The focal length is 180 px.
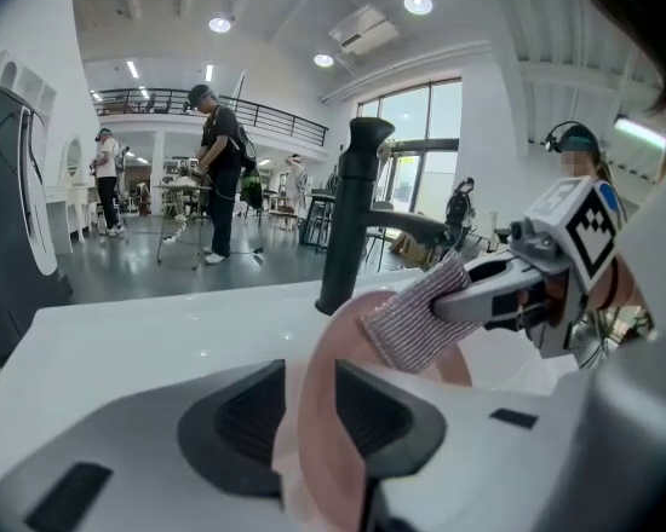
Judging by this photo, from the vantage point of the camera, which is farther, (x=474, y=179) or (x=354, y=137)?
(x=474, y=179)

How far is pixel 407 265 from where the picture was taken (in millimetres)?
2846

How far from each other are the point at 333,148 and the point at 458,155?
3.872 metres

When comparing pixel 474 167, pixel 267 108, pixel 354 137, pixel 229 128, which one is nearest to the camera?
pixel 354 137

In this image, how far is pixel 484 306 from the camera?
0.432ft

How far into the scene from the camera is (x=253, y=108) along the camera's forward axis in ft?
13.354

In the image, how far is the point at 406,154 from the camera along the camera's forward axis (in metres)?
4.082

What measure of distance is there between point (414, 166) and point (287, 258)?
397.0cm

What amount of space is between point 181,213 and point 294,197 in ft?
8.696

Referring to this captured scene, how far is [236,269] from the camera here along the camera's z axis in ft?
4.654

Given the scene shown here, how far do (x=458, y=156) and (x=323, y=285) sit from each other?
13.951 ft

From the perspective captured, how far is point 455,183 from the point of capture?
3.071 m

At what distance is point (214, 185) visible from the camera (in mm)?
1264

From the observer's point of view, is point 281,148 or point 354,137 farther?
point 281,148

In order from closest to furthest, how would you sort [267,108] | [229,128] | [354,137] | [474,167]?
[354,137]
[229,128]
[474,167]
[267,108]

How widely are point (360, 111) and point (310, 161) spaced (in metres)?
2.306

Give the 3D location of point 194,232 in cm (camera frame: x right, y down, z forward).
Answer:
(-210.5, -53.1, 233.0)

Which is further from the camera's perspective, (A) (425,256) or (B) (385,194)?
(B) (385,194)

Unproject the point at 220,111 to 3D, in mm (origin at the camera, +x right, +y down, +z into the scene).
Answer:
(-842, -1231, 1031)

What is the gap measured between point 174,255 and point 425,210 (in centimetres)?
457.7

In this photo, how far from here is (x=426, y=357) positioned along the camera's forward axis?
0.522 ft

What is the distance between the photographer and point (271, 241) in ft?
8.318

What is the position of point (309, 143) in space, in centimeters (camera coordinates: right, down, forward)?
(-70.0, -402.4, 531.6)
